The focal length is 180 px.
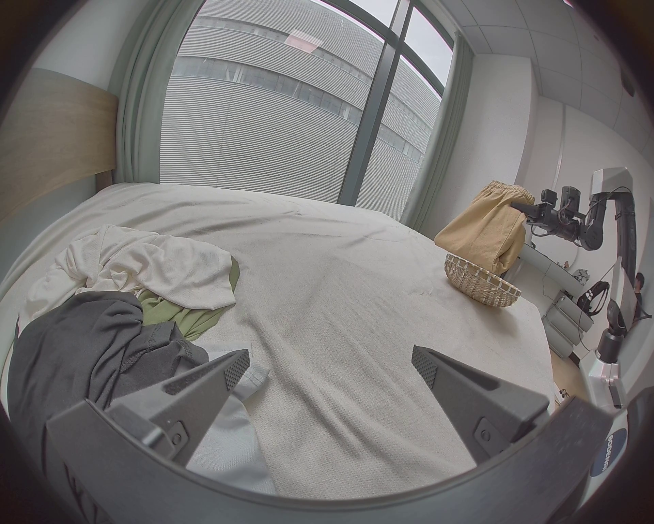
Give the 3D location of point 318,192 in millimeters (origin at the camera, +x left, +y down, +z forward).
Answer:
(63, -547, 1339)

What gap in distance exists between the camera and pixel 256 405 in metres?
0.128

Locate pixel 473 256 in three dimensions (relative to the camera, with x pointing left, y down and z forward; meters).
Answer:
(-0.376, -0.015, 0.369)

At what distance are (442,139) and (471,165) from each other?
42.6 cm

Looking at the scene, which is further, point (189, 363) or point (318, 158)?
point (318, 158)

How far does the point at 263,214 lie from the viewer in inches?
22.95

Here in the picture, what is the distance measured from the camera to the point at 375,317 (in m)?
0.282

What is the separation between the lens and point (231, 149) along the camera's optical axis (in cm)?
88.0

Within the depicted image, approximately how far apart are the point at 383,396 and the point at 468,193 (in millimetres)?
2135

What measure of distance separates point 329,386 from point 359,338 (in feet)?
0.285

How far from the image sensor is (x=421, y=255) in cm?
68.6

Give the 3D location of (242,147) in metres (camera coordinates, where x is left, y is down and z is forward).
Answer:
(0.518, -0.710, 0.912)

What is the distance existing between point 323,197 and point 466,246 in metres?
1.173

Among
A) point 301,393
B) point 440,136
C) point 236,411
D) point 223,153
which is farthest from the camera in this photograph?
point 440,136

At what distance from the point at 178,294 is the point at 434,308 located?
0.465 metres

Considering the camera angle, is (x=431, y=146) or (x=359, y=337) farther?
(x=431, y=146)

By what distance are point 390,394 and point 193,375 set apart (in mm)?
203

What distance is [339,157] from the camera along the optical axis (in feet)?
4.209

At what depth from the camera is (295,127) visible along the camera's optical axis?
3.305 ft

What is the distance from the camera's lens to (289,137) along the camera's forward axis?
1.027m

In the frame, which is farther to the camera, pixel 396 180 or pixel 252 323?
pixel 396 180

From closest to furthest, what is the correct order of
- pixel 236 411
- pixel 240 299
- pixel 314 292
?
1. pixel 236 411
2. pixel 240 299
3. pixel 314 292

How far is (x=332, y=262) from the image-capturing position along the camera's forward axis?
41.0 centimetres
